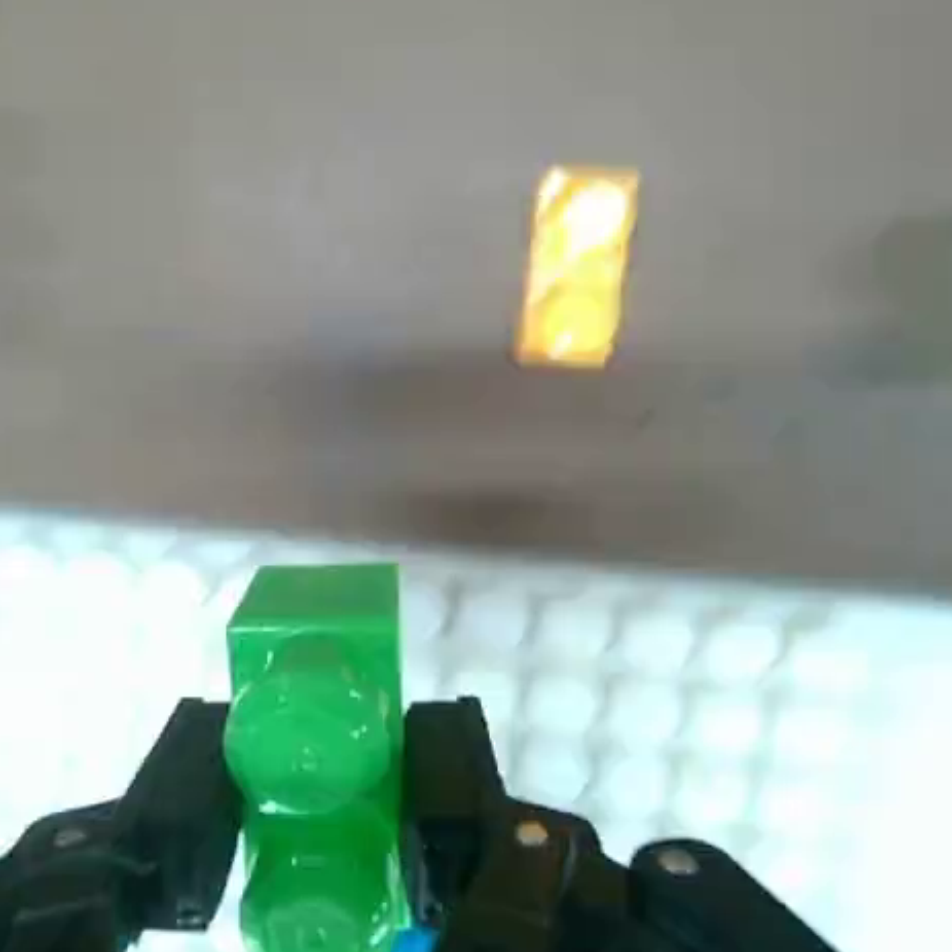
Operator: Seen from the camera, does reaching the orange block at column 580, row 264 from its left put the hand between the green block at column 317, row 755 and the orange block at column 580, row 264?
Robot: yes
Operator: Suppose someone mistakenly exchanged the positions of the green block at column 317, row 755 and the orange block at column 580, row 264. Would the orange block at column 580, row 264 end up on the left or right of the green block at column 317, row 755 from this camera's view?
Robot: left
Operator: If the camera were focused on the orange block at column 580, row 264, would switching to the green block at column 317, row 755 mean focusing farther away?
Robot: no
Operator: Would an on-camera flash light the green block at column 317, row 755 less strongly than the orange block at column 580, row 264?
Robot: no
